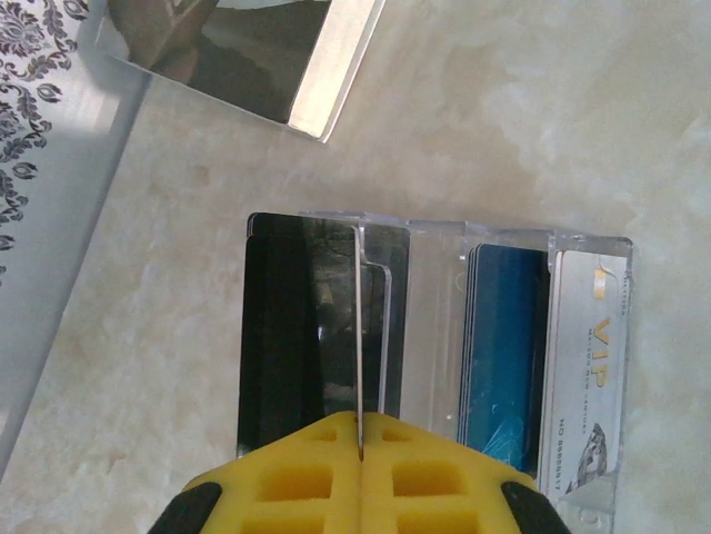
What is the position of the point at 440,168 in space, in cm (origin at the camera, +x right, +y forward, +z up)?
(4.2, 21.6, 5.1)

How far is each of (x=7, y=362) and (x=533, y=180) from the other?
0.439 m

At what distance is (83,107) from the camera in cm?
31.9

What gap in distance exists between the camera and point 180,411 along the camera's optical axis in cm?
29.7

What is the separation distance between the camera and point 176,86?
0.304 meters

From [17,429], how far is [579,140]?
499 mm

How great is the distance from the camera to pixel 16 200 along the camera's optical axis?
12.48 inches

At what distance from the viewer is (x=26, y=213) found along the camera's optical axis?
1.070 ft

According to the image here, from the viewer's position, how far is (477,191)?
20.8 centimetres

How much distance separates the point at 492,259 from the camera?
0.139 metres

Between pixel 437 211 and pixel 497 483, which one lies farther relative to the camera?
pixel 437 211

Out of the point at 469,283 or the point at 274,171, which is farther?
the point at 274,171

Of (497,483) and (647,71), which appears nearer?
(497,483)

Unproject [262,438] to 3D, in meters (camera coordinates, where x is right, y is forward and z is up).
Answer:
(-0.028, 0.129, -0.050)

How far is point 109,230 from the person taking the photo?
13.18 inches

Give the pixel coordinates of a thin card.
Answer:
(360, 334)

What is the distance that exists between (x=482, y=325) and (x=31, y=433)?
42.5 cm

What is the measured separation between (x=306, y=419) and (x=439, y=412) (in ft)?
0.143
